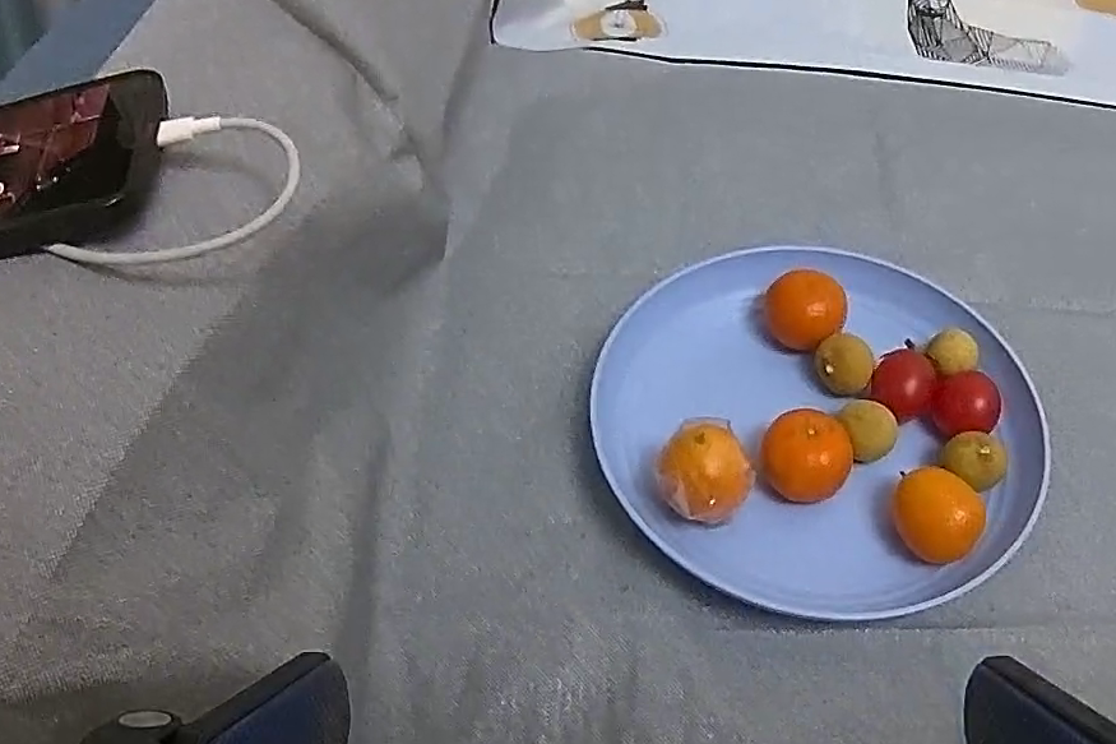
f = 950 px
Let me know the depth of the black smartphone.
10.1in

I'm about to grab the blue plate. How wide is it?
7.6in

